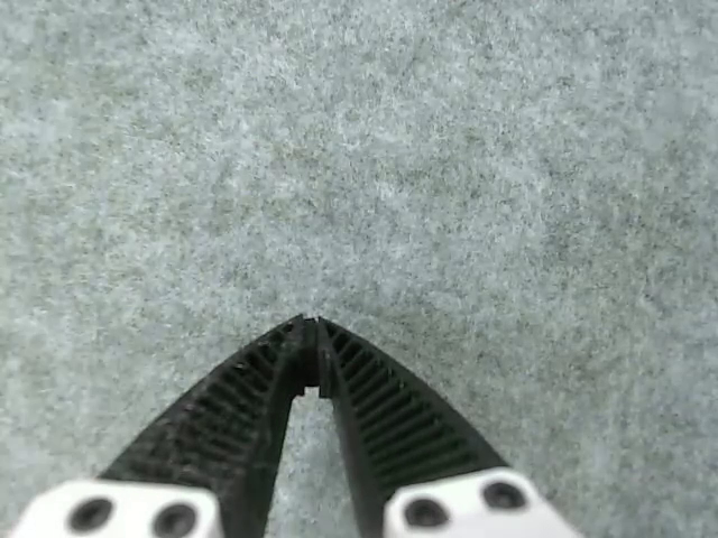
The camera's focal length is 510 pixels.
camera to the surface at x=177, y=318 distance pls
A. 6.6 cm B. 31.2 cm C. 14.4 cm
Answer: C. 14.4 cm
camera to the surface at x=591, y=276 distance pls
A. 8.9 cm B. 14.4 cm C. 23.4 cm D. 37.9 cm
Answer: B. 14.4 cm
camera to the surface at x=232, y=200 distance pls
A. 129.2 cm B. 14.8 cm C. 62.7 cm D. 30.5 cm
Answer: B. 14.8 cm
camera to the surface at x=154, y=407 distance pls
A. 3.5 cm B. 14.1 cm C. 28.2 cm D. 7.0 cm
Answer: B. 14.1 cm
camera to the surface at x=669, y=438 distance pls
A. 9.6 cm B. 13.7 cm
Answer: B. 13.7 cm
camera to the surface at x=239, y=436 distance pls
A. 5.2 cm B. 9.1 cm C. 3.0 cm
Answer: B. 9.1 cm
